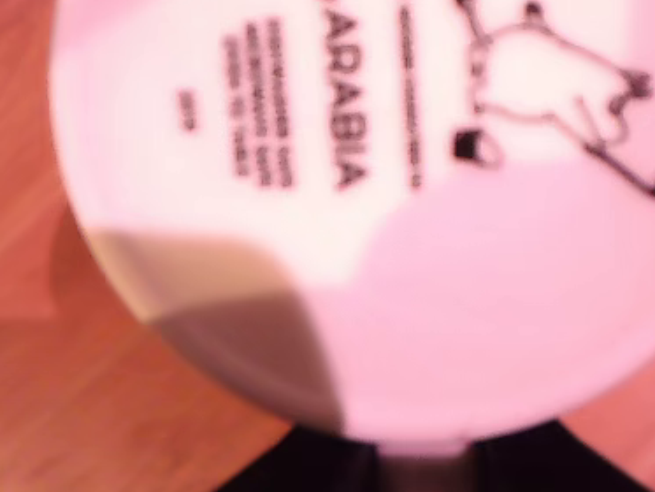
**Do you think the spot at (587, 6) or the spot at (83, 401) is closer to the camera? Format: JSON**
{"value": "spot at (587, 6)"}

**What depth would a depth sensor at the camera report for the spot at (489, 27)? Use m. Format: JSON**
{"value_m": 0.078}

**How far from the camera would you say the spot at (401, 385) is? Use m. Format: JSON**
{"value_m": 0.079}

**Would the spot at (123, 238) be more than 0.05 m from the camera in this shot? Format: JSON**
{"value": true}

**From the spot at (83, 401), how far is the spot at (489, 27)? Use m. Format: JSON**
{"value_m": 0.216}

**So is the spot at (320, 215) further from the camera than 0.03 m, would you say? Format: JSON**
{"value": true}

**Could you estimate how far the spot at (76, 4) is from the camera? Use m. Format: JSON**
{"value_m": 0.079}

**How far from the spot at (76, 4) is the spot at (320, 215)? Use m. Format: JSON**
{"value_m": 0.031}

